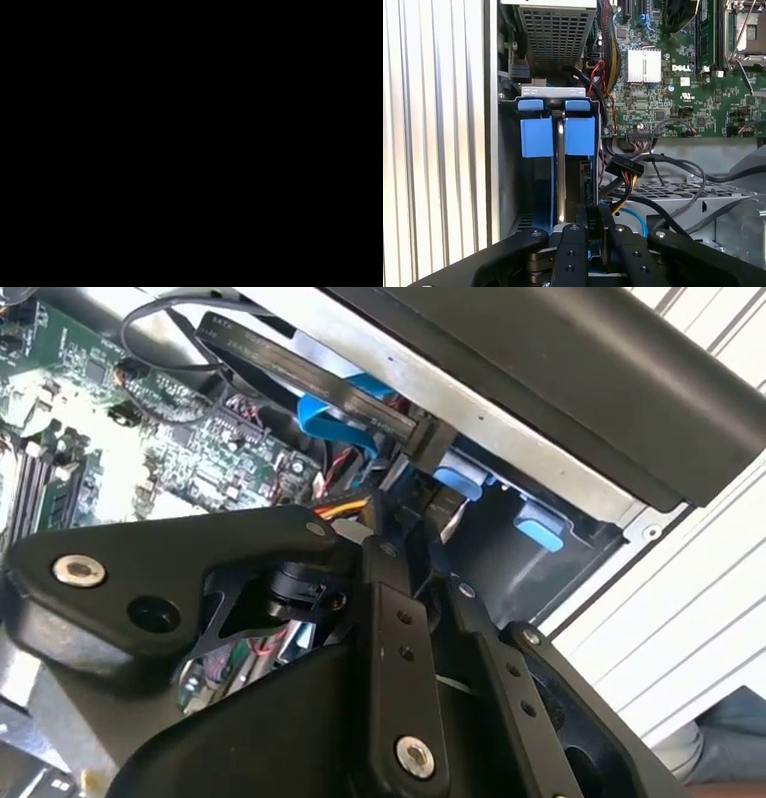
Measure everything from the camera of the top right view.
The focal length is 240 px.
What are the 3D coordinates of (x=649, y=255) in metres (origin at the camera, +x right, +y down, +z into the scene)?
(0.030, 0.043, 0.093)

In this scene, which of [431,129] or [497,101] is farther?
[431,129]

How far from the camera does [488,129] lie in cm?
14.9

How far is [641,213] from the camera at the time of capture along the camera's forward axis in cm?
22.8

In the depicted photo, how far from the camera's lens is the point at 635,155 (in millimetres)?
304

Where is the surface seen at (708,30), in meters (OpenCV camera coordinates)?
(0.168, -0.145, 0.294)

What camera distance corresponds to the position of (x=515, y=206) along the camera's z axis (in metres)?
0.236

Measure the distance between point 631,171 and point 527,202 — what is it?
17.8 centimetres

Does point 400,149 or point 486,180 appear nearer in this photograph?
point 486,180

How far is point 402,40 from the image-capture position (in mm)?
302

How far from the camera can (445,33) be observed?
1.010 feet

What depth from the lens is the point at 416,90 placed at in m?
0.305

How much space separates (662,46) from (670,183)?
0.600 ft

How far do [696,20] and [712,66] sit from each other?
0.214ft

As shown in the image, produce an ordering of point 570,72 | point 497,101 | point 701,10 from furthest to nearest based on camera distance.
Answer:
1. point 701,10
2. point 570,72
3. point 497,101

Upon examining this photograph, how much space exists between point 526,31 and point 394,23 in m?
0.234

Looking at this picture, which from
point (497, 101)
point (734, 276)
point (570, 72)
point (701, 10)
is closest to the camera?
point (734, 276)

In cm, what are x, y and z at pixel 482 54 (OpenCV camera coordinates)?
(-12.4, -12.3, 31.4)

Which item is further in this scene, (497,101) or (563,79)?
(563,79)

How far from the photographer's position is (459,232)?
315 millimetres

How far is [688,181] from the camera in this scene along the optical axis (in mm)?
326

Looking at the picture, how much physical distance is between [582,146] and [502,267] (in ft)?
0.306

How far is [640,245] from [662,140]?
0.814ft
